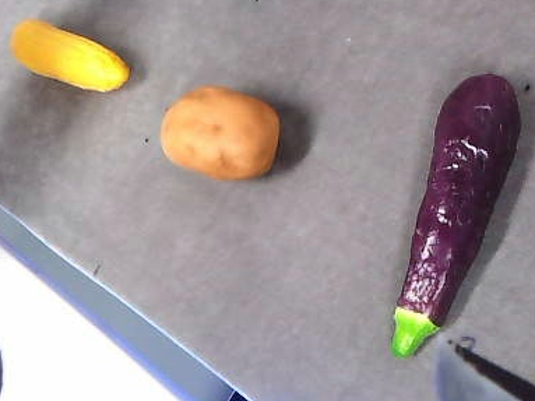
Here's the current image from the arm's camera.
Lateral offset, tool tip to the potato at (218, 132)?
0.005 m to the left
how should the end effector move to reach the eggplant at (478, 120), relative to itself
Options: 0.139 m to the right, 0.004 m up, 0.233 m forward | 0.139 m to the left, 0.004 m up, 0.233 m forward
0.139 m to the right, 0.004 m up, 0.233 m forward
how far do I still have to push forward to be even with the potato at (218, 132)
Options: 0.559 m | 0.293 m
0.293 m
